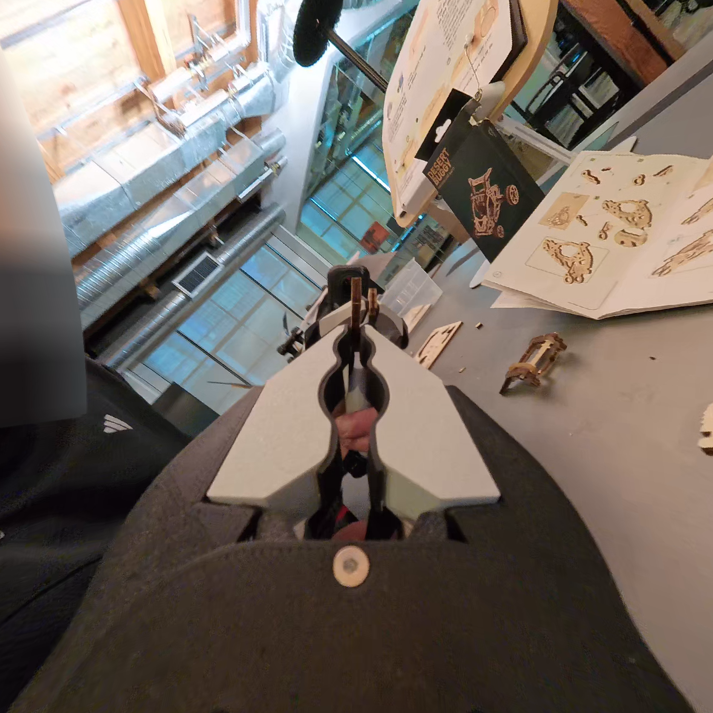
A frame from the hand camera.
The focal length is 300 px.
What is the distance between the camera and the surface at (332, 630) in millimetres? 43mm
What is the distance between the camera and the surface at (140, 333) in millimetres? 4029mm
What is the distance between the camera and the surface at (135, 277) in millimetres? 3193mm
